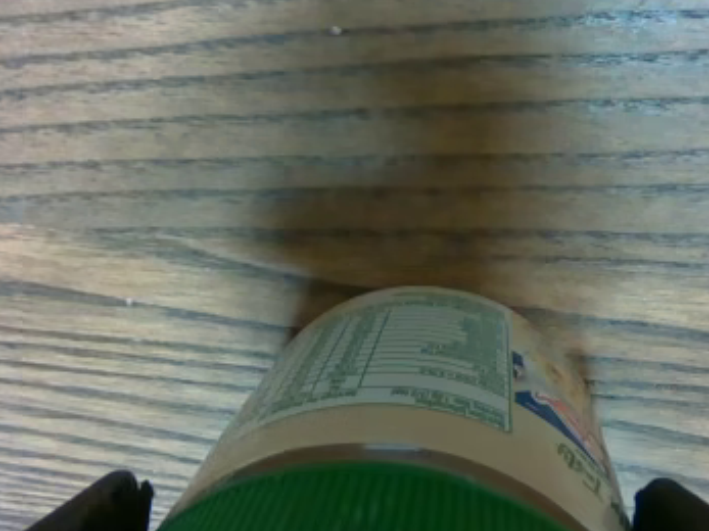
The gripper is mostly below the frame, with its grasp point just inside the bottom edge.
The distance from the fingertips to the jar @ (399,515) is 3.1 centimeters.
